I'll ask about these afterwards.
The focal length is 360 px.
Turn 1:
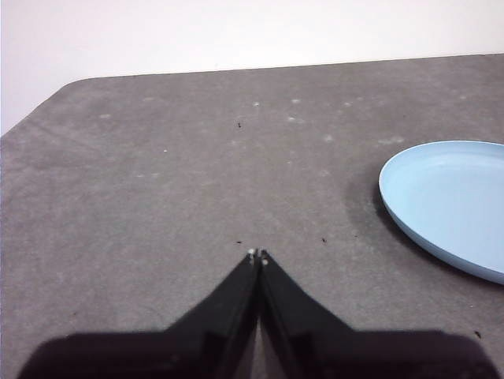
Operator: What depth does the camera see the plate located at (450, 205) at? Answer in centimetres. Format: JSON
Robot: {"answer_cm": 33}
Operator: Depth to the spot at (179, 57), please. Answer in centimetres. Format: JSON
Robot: {"answer_cm": 71}
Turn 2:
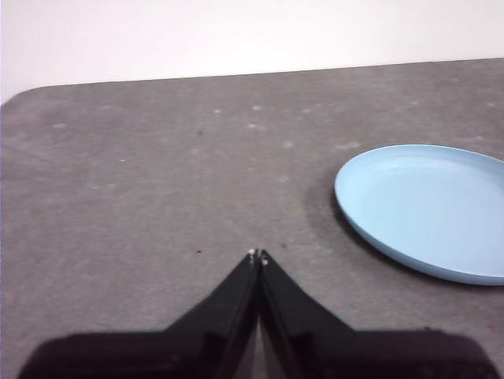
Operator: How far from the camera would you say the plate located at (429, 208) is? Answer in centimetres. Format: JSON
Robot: {"answer_cm": 34}
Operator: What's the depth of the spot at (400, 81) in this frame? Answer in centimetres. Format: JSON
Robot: {"answer_cm": 68}
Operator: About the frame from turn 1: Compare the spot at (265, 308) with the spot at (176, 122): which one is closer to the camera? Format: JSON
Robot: {"answer": "spot at (265, 308)"}
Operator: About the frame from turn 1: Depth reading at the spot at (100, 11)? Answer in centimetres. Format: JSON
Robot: {"answer_cm": 66}
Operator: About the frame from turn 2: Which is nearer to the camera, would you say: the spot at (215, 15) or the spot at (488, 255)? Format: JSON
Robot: {"answer": "spot at (488, 255)"}
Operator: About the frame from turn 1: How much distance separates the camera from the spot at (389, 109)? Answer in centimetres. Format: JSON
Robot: {"answer_cm": 53}
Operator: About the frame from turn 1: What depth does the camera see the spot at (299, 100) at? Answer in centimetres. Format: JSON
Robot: {"answer_cm": 58}
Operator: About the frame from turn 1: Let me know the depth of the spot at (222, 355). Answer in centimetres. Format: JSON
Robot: {"answer_cm": 7}
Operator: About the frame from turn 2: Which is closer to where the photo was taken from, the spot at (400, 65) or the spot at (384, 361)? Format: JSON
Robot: {"answer": "spot at (384, 361)"}
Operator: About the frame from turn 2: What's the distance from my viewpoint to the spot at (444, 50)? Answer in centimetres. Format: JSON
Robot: {"answer_cm": 78}
